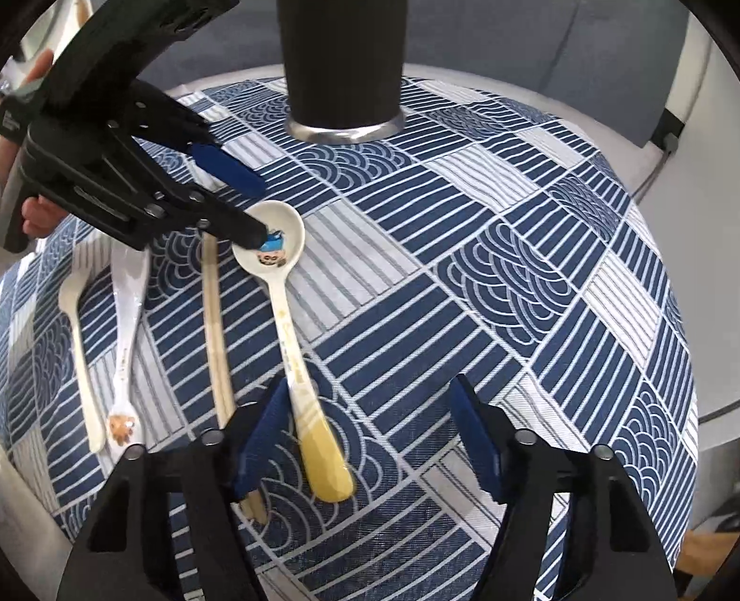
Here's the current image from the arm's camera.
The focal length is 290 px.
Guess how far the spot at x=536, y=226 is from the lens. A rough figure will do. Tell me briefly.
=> The spot at x=536, y=226 has a depth from the camera of 7 in.
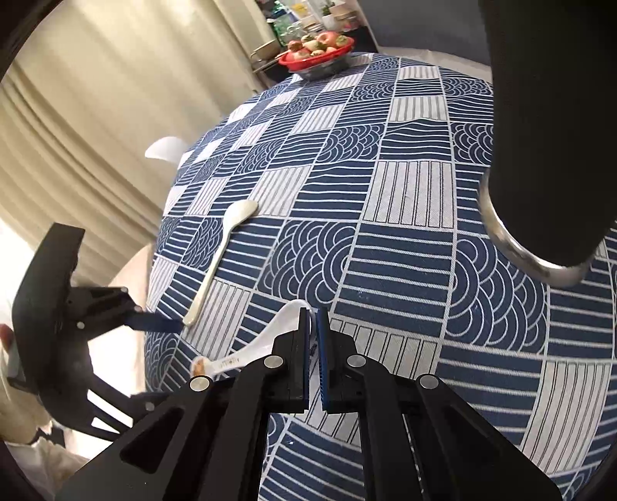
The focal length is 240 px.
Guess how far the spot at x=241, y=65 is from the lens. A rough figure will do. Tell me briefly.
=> The spot at x=241, y=65 has a depth from the camera of 34 in.
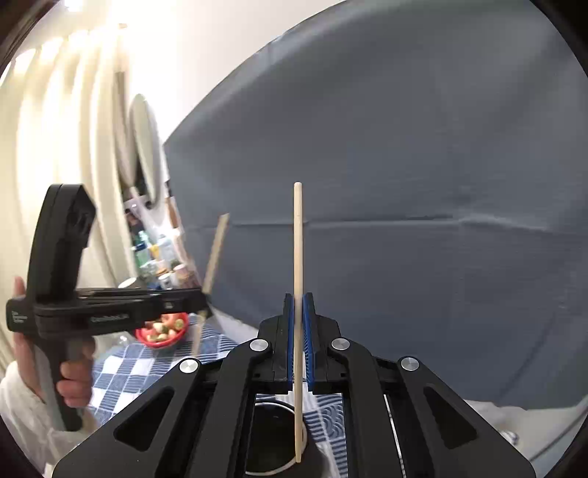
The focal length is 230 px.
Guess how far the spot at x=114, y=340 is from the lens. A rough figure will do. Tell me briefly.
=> The spot at x=114, y=340 has a depth from the camera of 39 in.
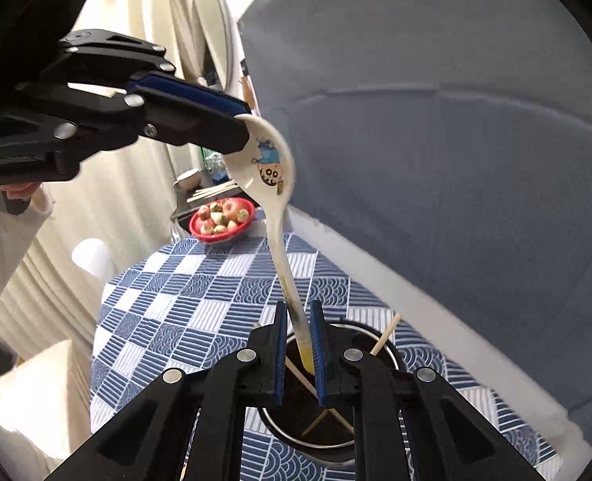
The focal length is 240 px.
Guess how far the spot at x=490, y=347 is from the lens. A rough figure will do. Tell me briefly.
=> The spot at x=490, y=347 has a depth from the camera of 9 in.
